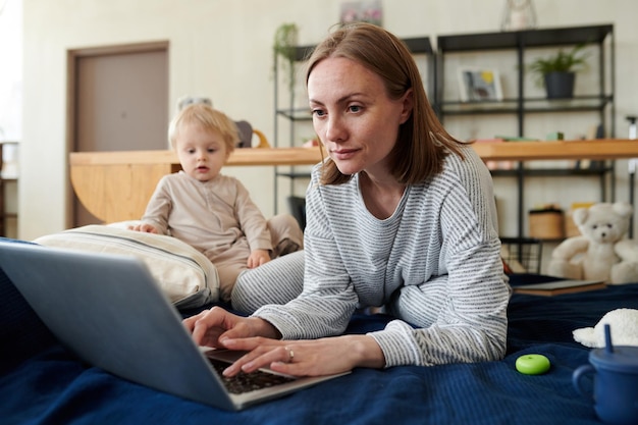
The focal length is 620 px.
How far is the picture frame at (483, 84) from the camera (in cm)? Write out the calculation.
Opposite edges: (459, 85), (501, 85)
Real size ≈ 27.2 cm
Size in the image = 501 − 459 = 42 px
Distance from the camera = focal length × real size ÷ size in the image = 620 × 27.2 ÷ 42 = 401.5 cm
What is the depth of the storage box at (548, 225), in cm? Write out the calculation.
Opposite edges: (528, 223), (564, 223)
Real size ≈ 22.5 cm
Size in the image = 564 − 528 = 36 px
Distance from the camera = focal length × real size ÷ size in the image = 620 × 22.5 ÷ 36 = 387.5 cm
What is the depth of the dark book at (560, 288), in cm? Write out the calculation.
Opposite edges: (514, 293), (604, 281)
Real size ≈ 26.5 cm
Size in the image = √((604 − 514)² + (293 − 281)²) = 91 px
Distance from the camera = focal length × real size ÷ size in the image = 620 × 26.5 ÷ 91 = 180.5 cm
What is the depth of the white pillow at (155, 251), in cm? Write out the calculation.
Opposite edges: (67, 230), (218, 299)
Real size ≈ 35.7 cm
Size in the image = √((218 − 67)² + (299 − 230)²) = 166 px
Distance from the camera = focal length × real size ÷ size in the image = 620 × 35.7 ÷ 166 = 133.3 cm
